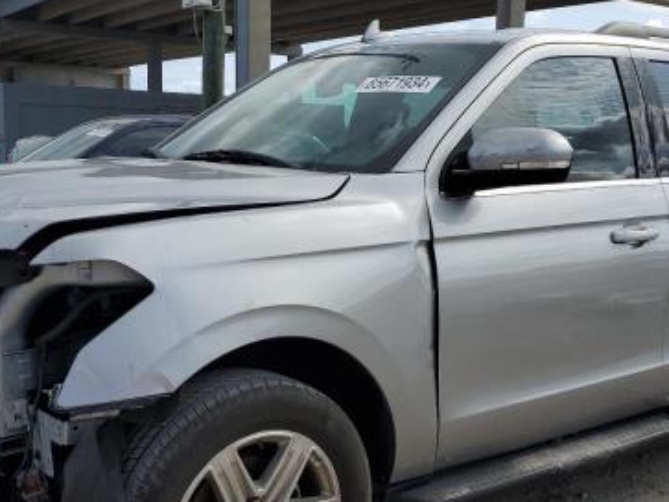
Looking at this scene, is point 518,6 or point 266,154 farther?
point 518,6

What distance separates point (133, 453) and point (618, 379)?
196 centimetres

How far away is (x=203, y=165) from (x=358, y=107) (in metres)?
0.59

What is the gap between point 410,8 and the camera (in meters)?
24.5

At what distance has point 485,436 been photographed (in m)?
3.28

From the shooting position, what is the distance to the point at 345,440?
2.85 metres

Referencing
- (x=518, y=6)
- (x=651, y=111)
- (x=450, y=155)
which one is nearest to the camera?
(x=450, y=155)

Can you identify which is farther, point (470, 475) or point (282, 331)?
point (470, 475)

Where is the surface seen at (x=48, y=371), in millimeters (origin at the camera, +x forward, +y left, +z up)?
(2632, 763, -323)

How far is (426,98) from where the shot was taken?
3.39m

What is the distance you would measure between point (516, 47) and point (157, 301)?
1.74 meters

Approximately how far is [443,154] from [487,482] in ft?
3.56

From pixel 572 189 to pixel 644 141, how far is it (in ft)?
1.83

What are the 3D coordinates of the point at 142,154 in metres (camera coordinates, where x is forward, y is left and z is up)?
(4.20, 0.81, 0.40)

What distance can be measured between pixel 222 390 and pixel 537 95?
1675mm

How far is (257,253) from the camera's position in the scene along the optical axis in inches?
106

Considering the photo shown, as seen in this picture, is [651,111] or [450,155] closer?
[450,155]

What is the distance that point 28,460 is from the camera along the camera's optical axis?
2552 mm

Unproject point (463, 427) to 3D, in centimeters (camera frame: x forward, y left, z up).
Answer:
(319, -42, -57)

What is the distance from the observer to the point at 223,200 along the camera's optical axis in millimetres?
2771

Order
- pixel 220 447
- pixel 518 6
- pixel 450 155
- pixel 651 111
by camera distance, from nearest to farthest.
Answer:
pixel 220 447
pixel 450 155
pixel 651 111
pixel 518 6

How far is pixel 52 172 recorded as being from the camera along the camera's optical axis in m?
3.17

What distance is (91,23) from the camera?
3169 cm
